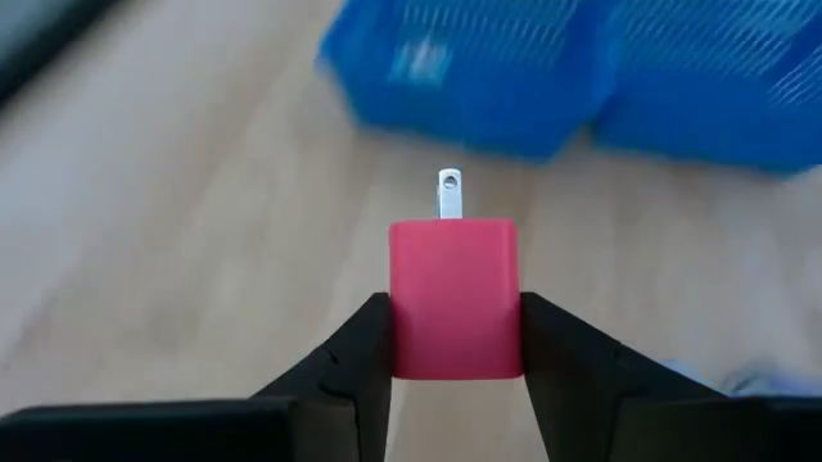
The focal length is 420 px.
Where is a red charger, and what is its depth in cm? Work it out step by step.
Position in the image: (455, 275)
Edge pixels: (391, 277), (517, 272)
Size in the image = √((517 − 391)² + (277 − 272)²) = 126 px
Physical size ≈ 3.0 cm
Distance from the camera = focal length × physical size / size in the image = 420 × 3.0 / 126 = 10.0 cm
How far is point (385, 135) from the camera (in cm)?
26.6
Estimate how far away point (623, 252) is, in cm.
22.4
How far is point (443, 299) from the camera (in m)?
0.098
